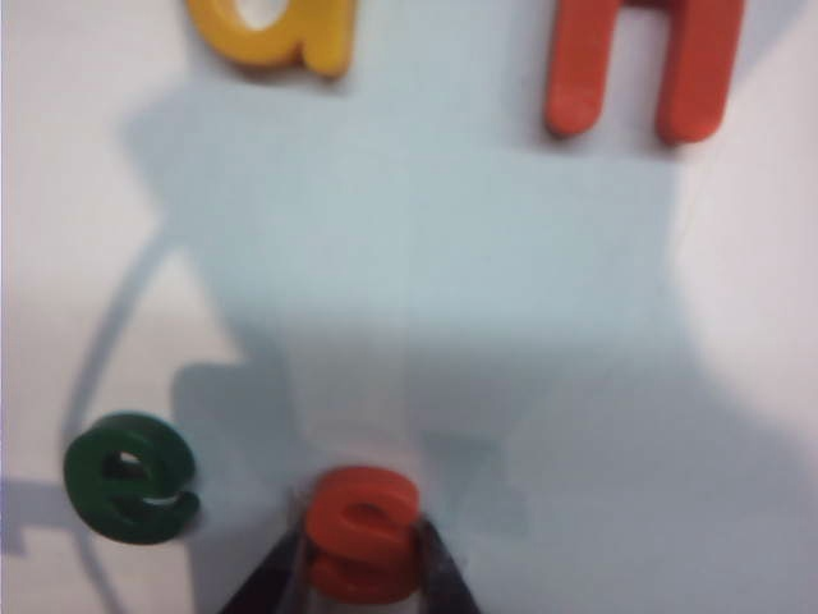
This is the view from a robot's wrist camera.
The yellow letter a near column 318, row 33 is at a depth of 8 cm.
